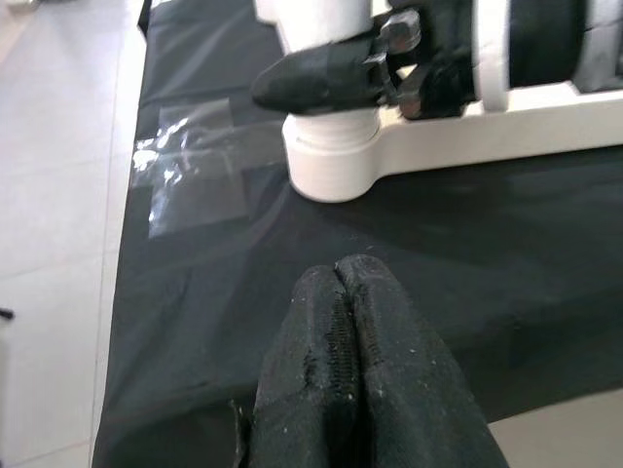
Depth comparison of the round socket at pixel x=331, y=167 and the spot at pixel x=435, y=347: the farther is the round socket at pixel x=331, y=167.
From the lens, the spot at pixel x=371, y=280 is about 79 mm away.
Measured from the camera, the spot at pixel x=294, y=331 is 70 mm away.
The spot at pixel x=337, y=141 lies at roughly 194 mm from the camera.
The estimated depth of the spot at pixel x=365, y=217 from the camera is 222 mm.
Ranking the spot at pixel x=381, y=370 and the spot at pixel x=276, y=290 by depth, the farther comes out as the spot at pixel x=276, y=290.
